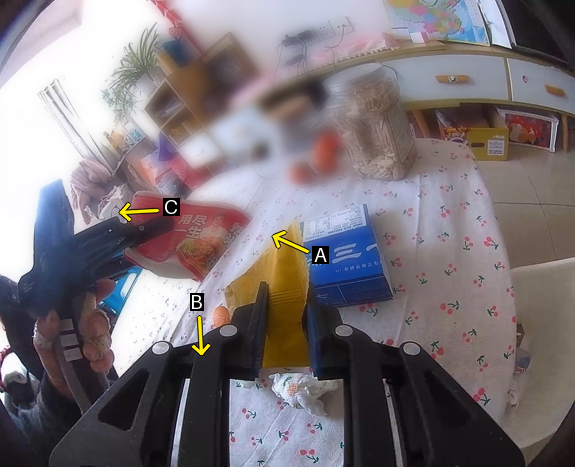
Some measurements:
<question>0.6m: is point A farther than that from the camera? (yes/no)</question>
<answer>No</answer>
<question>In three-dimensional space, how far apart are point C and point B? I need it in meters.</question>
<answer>2.886m</answer>
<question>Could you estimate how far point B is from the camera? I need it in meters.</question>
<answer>0.061m</answer>
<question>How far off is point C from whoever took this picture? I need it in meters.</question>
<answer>2.130m</answer>
